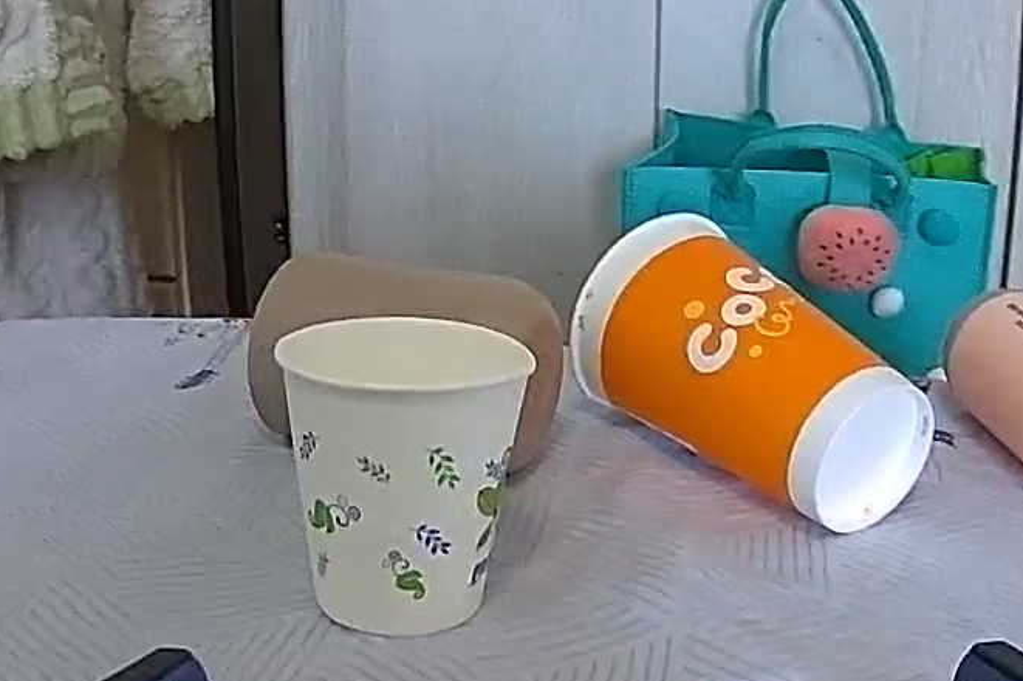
To line the orange cup seen at (x=687, y=333) up horizontally with the leaf-printed paper cup seen at (x=404, y=410) in the image, which way should it slide, right or left?
A) left B) right

A

For someone opposite the camera, to bring the orange cup seen at (x=687, y=333) closer to the leaf-printed paper cup seen at (x=404, y=410), should I say move it to your left or right?
A) right B) left

A

